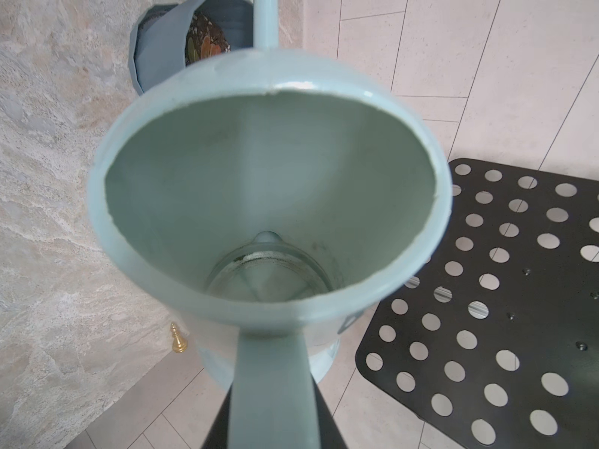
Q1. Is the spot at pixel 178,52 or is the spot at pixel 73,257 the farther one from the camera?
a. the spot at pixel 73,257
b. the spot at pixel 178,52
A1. a. the spot at pixel 73,257

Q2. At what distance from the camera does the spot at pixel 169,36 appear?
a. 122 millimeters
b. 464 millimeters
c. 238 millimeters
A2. c. 238 millimeters

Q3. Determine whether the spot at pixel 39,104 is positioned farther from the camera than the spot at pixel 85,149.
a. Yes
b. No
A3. b. No

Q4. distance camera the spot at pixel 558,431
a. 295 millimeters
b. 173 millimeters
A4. a. 295 millimeters

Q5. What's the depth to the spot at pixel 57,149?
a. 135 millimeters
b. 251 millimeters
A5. b. 251 millimeters

